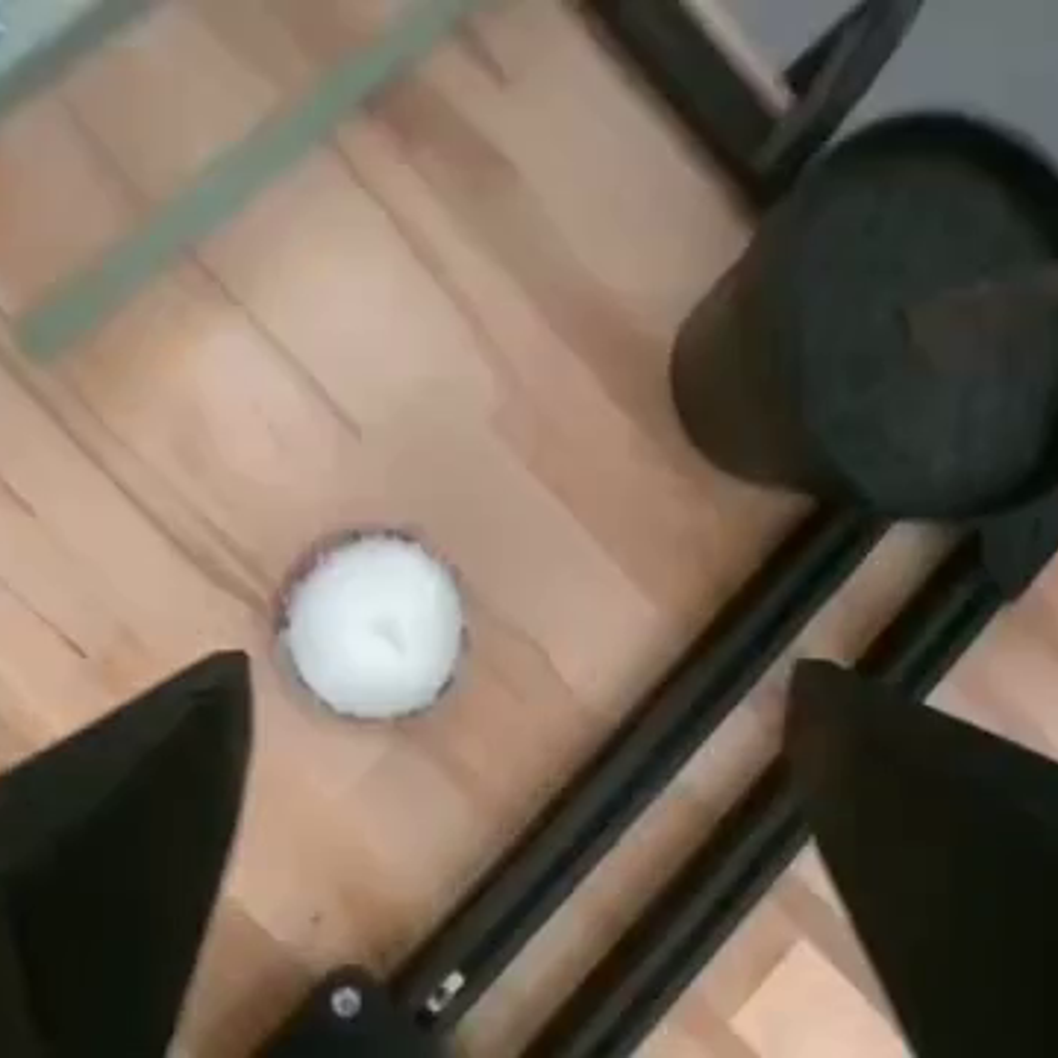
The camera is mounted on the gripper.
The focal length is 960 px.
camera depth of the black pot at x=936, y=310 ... 250 millimetres
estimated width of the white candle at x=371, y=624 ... 59 millimetres
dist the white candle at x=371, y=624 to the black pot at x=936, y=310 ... 181 millimetres
